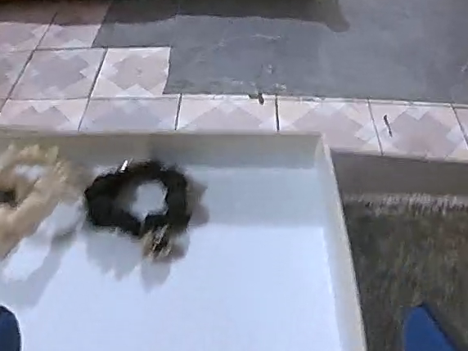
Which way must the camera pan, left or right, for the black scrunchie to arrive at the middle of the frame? Left
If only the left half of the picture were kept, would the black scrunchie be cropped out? No
